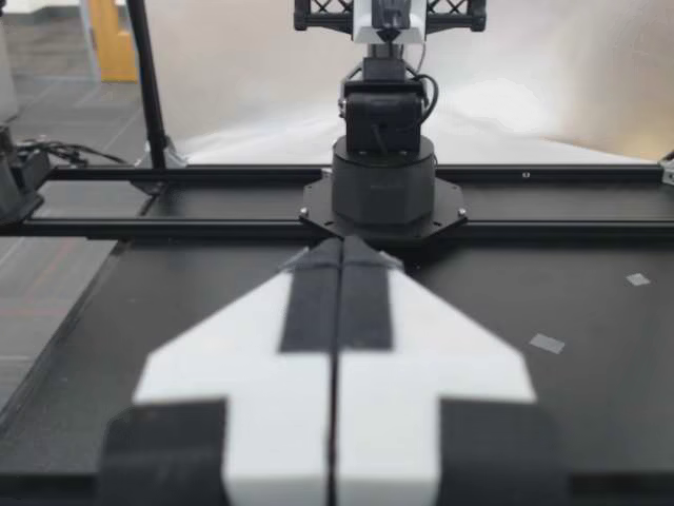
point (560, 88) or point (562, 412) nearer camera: point (562, 412)
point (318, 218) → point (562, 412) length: 38.2 centimeters
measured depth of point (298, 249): 81.1 centimeters
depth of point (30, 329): 200.3 centimeters
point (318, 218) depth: 81.9 centimeters
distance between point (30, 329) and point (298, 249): 148.9 centimeters
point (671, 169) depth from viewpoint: 96.3 centimeters
